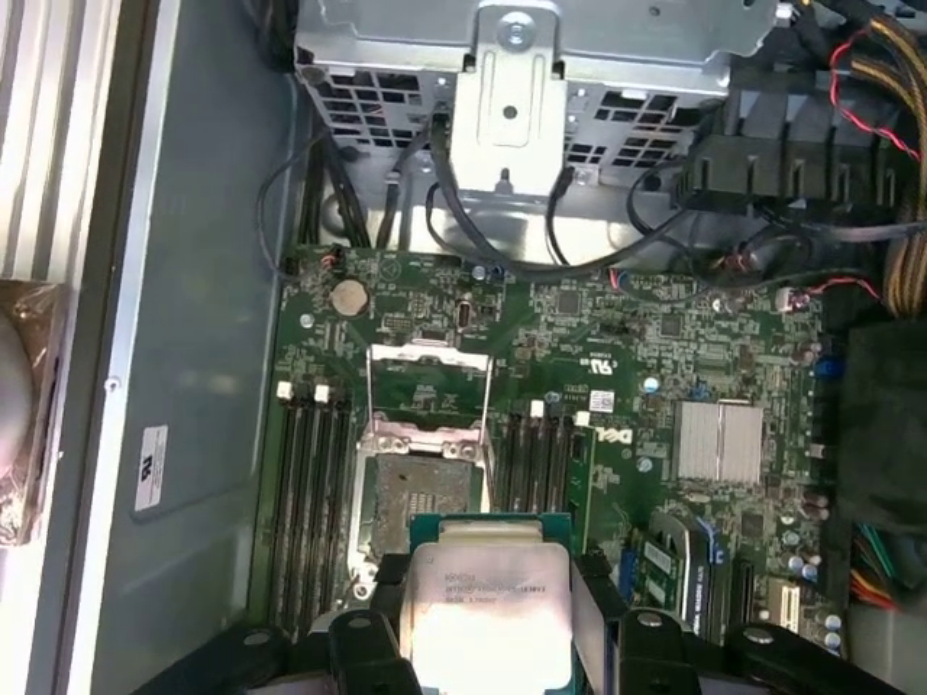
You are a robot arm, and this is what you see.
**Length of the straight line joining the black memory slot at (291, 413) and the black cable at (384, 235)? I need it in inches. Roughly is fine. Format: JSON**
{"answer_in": 5}

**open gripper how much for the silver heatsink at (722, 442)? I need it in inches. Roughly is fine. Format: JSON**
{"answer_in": 2}

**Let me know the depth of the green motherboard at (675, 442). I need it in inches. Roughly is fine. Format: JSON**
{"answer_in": 12}

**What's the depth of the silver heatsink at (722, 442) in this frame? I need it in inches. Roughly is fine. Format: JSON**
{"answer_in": 12}

